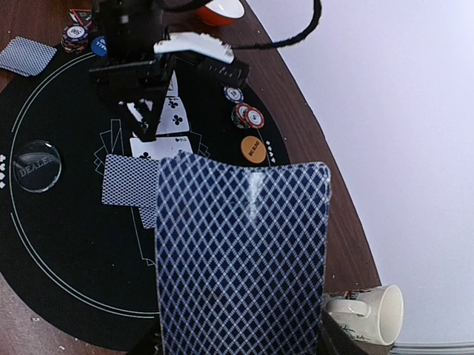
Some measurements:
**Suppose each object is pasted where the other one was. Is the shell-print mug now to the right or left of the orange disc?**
left

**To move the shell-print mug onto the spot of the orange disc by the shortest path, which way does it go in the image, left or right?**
left

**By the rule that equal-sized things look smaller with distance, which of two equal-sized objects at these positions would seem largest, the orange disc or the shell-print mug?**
the shell-print mug

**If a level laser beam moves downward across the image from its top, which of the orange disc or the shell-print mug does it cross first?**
the orange disc

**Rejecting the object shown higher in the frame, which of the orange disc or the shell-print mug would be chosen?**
the shell-print mug

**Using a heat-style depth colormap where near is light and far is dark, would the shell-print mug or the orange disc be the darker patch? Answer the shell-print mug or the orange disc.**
the orange disc

